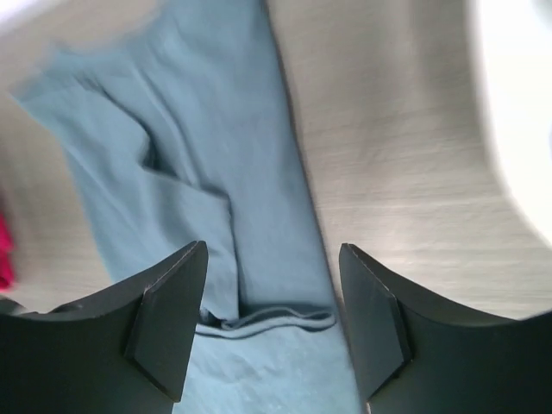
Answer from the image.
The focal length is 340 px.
distance left right from fingers to the cloth located at (167, 118)? Answer: 0.084 m left, approximately.
Along the viewing direction, how far away is the cloth located at (167, 118)? Answer: 0.265 m, roughly.
